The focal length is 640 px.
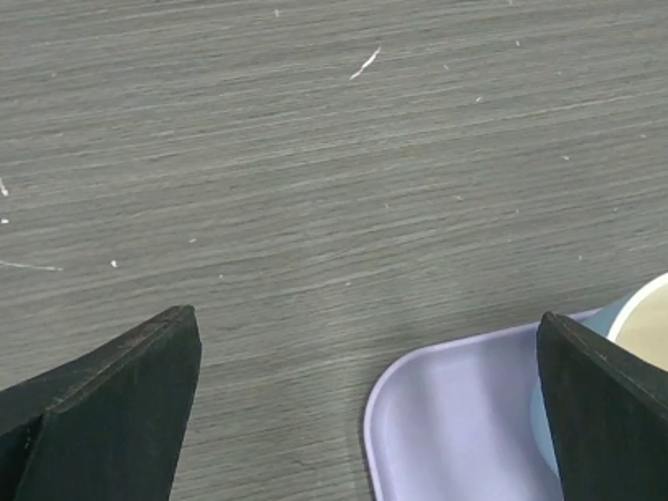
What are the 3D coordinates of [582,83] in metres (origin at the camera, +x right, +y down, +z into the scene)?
(0.132, -0.088, 0.329)

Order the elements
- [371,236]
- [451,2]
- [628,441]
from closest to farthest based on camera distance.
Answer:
[628,441] → [371,236] → [451,2]

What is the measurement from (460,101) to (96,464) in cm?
27.1

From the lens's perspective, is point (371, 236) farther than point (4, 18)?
No

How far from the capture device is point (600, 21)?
13.42 inches

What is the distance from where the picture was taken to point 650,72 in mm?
331

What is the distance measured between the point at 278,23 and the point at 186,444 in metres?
0.214

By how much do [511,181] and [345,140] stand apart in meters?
0.084

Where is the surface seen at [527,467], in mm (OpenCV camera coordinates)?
(83, 92, 266)

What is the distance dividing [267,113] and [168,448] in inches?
8.65

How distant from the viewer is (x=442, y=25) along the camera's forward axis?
33.9 cm

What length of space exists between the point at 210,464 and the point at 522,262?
16.6 cm

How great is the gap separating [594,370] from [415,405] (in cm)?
17.1

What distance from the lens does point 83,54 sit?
330mm

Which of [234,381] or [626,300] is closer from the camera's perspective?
[626,300]

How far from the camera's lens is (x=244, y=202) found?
30.6cm

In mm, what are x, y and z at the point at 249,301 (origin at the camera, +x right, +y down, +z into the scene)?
(-38, 23, 291)

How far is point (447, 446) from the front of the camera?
0.268m

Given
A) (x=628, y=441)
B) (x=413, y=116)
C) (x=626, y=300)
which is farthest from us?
(x=413, y=116)

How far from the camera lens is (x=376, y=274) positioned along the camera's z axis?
0.295 m

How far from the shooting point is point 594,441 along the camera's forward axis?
0.109 meters

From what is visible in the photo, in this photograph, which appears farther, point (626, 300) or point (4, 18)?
point (4, 18)

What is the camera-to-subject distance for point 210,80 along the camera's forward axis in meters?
0.326
